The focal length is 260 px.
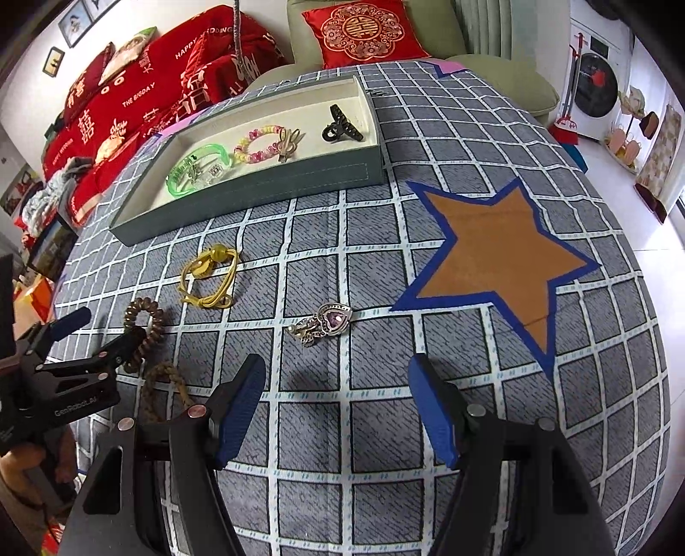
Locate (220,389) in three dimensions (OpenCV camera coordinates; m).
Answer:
(-0.042, 0.035, 0.084)

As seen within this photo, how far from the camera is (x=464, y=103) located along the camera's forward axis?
246 millimetres

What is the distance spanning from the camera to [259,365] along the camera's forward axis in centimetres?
10.9

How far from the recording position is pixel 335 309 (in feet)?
0.47

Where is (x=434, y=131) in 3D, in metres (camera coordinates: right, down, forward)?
(0.100, -0.162, 0.215)

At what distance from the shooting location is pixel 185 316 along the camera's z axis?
6.61 inches

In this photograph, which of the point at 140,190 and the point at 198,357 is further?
the point at 140,190

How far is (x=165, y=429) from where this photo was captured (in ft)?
0.21

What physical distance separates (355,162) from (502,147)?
0.16 meters

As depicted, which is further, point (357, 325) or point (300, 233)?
point (300, 233)

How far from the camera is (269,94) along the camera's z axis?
27.5 cm

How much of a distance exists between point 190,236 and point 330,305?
150 millimetres

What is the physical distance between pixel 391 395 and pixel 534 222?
15.8 cm

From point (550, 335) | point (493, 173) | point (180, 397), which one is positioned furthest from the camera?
point (493, 173)

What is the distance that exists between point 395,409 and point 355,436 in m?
0.02

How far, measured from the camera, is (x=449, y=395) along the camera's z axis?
8.0 cm

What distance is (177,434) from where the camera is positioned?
60 millimetres

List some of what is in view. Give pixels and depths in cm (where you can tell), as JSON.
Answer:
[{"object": "braided brown band", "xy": [165, 385]}, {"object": "thin gold clip", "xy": [288, 143], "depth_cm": 23.0}, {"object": "orange star", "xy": [501, 261], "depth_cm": 13.9}, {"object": "heart-shaped pendant", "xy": [323, 323], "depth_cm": 14.1}]
